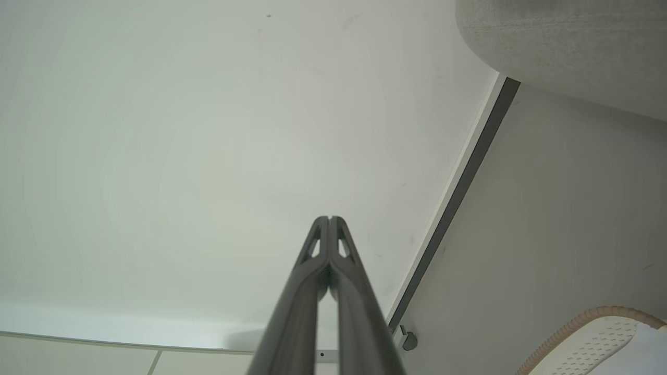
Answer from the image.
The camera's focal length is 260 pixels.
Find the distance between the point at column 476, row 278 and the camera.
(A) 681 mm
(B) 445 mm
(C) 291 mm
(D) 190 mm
(A) 681 mm

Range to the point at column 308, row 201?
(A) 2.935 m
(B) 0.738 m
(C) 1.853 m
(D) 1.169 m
(B) 0.738 m

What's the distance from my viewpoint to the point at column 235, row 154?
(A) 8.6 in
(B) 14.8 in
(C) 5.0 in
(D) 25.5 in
(D) 25.5 in

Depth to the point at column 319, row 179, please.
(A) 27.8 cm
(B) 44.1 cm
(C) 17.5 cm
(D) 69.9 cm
(D) 69.9 cm

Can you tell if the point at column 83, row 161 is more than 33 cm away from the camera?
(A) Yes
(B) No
(A) Yes

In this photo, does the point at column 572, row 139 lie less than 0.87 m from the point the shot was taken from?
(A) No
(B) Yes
(B) Yes

